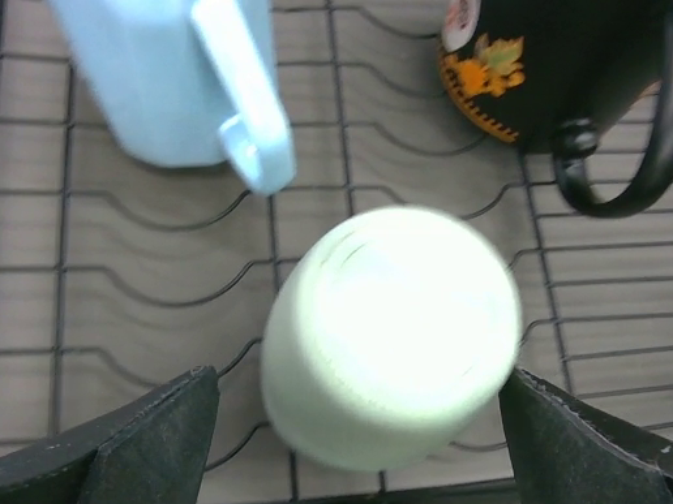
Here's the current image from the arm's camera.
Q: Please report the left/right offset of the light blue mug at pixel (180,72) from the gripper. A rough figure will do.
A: Left: 0.06 m.
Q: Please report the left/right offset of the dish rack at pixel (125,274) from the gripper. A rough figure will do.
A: Left: 0.10 m.
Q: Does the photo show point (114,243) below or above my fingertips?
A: Above.
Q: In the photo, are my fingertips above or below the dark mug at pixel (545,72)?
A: Below.
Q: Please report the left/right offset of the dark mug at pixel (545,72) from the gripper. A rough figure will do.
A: Right: 0.08 m.
